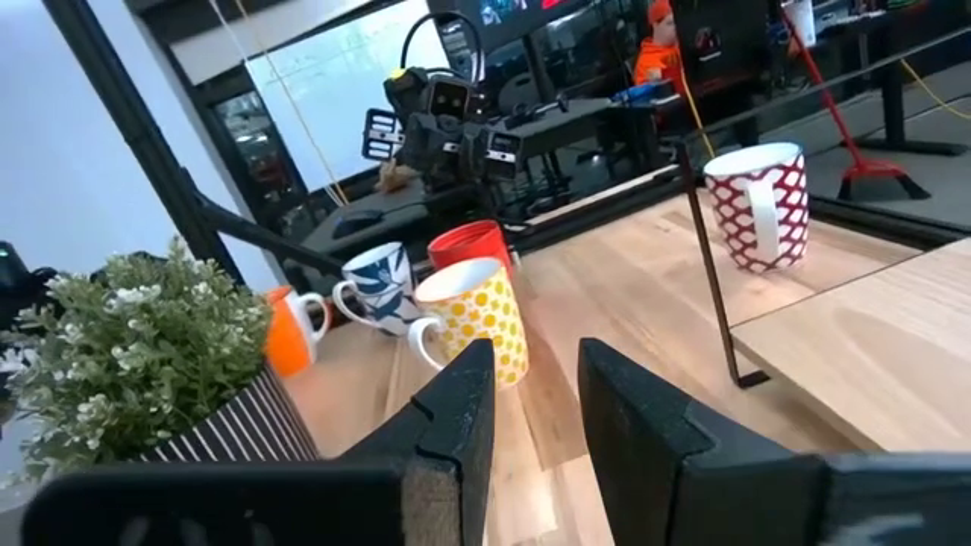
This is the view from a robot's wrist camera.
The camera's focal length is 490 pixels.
Swiping the handle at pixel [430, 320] toward the gripper: right or left, from the camera's view? Right.
Which way should the gripper drift, left or right, to steer clear of the red mug at pixel [756, 175]? Left.
If a pointer landed on the handle when it was meant for the red mug at pixel [756, 175], which direction would correct it, right or left? Right.
